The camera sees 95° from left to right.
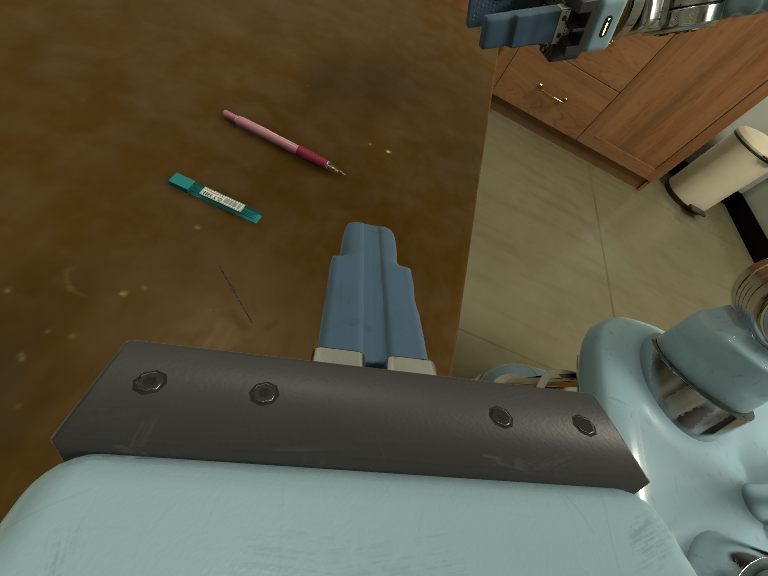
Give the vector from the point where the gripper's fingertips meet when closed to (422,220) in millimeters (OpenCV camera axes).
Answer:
(54, -65, 263)

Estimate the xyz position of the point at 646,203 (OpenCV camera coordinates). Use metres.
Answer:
(1.298, -0.418, 1.733)

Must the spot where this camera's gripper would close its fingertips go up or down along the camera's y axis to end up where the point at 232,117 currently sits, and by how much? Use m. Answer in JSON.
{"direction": "up", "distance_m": 0.169}

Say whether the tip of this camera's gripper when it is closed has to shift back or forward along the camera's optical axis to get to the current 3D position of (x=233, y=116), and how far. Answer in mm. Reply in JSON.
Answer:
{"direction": "forward", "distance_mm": 227}

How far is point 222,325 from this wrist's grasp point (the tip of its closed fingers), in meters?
0.175

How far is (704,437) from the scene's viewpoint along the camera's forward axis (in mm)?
500

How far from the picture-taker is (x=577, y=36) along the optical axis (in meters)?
0.362

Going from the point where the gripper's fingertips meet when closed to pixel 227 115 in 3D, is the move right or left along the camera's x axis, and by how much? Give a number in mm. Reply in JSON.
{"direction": "left", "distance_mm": 161}

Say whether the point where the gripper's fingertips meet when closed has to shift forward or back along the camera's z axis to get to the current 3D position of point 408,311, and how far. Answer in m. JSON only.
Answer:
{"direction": "back", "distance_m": 0.051}

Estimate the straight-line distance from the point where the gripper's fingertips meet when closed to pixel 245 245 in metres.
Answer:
0.202

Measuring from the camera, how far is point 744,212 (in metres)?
1.981

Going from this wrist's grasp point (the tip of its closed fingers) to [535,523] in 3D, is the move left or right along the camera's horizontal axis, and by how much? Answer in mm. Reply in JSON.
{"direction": "right", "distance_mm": 30}

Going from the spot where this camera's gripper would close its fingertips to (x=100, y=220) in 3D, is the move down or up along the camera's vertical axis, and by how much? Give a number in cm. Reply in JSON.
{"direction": "up", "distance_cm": 3.9}

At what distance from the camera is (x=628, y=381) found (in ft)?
1.707

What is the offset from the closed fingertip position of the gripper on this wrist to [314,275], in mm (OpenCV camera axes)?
(-56, 4, 173)

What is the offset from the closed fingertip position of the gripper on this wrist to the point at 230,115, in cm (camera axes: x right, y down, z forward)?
(-15.8, -17.1, 22.7)

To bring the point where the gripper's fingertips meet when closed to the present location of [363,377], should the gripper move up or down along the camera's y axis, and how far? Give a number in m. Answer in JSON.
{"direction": "down", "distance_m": 0.032}
